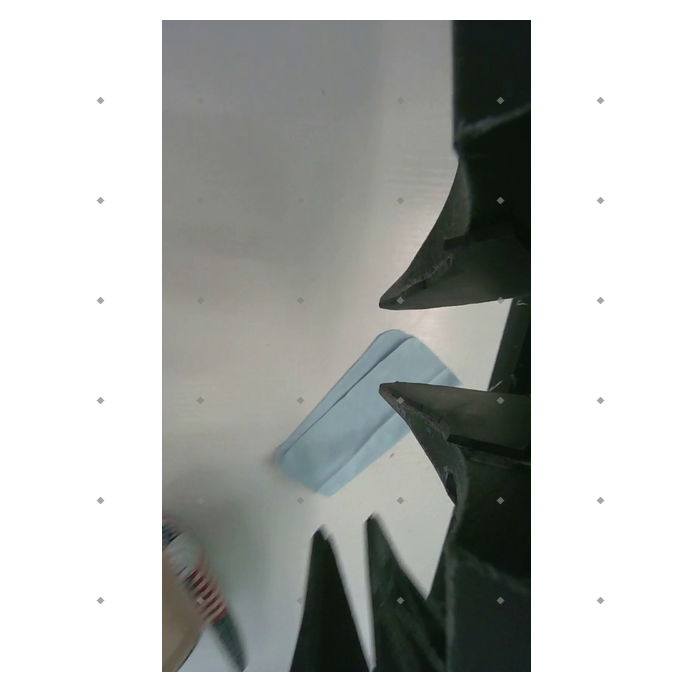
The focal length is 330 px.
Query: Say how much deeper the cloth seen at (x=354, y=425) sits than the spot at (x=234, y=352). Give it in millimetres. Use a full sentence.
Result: The additional distance from the camera to the cloth seen at (x=354, y=425), beyond the spot at (x=234, y=352), is 37 millimeters.
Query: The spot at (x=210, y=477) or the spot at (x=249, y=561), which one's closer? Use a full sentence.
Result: When the spot at (x=249, y=561) and the spot at (x=210, y=477) are compared by distance to the camera, the closer is the spot at (x=210, y=477).
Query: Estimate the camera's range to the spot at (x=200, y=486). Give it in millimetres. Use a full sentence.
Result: The camera sees the spot at (x=200, y=486) at a depth of 247 millimeters.
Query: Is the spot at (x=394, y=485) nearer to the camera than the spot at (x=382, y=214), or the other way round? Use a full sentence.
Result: The spot at (x=382, y=214) and the spot at (x=394, y=485) differ in depth, and the closer of them is the spot at (x=382, y=214).
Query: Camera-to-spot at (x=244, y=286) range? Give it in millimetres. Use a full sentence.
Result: In this image, the depth of the spot at (x=244, y=286) is roughly 196 millimeters.
